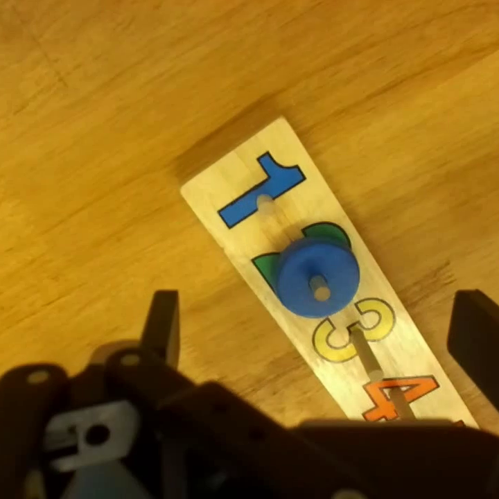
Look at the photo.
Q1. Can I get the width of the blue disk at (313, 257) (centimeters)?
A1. 3.7 centimeters

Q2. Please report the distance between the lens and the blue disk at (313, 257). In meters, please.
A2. 0.220 meters

